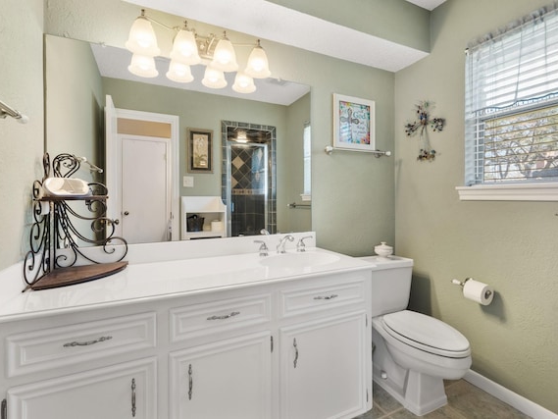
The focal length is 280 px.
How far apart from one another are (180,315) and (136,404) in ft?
1.10

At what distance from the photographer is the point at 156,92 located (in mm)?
1531

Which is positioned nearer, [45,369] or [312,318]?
[45,369]

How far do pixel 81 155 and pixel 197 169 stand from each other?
1.84 ft

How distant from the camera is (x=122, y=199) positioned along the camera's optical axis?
147cm

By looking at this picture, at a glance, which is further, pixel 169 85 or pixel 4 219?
pixel 169 85

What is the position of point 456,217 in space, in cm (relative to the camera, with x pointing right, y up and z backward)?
(117, -5, -185)

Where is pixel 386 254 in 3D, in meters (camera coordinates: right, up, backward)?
(0.78, -0.33, -2.03)

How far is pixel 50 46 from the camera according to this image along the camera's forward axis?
4.21 ft

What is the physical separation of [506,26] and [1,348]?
265cm

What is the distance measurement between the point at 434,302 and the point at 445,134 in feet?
3.86

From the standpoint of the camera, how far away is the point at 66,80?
1318 mm

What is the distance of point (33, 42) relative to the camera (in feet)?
3.80

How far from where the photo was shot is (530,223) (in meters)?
1.50

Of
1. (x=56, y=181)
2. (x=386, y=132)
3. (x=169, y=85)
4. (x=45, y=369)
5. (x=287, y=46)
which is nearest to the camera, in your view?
(x=45, y=369)

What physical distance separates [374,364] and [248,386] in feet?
3.51

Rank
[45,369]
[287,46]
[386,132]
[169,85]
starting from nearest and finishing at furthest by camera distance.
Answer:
[45,369]
[169,85]
[287,46]
[386,132]

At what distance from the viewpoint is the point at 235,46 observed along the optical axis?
5.64 feet

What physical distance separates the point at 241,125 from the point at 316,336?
127cm

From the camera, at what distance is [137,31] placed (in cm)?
138

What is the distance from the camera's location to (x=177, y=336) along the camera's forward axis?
1.06 metres

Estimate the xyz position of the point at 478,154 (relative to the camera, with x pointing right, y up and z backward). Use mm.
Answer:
(1245, 344, -1757)
